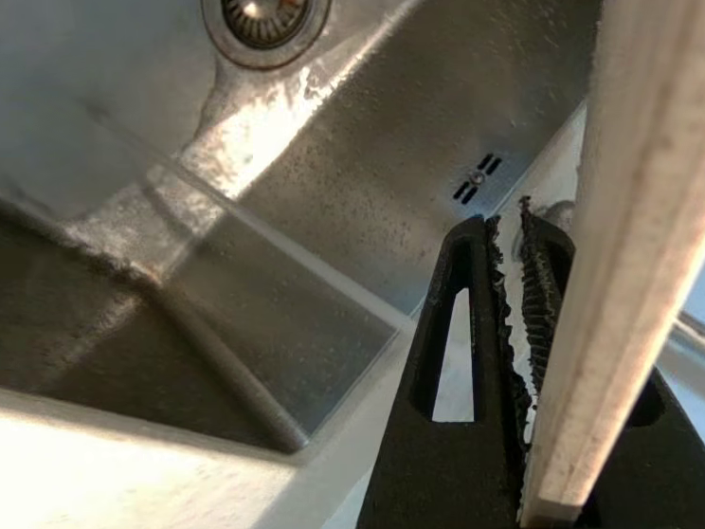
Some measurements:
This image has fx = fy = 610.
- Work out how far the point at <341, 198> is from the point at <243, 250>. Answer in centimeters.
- 9.6 cm.
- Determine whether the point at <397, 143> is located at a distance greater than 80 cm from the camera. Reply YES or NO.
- NO.
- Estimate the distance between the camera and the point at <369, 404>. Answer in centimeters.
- 47.5 cm.
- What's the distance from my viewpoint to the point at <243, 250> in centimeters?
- 54.8 cm.
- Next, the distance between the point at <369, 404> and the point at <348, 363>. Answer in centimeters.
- 3.6 cm.
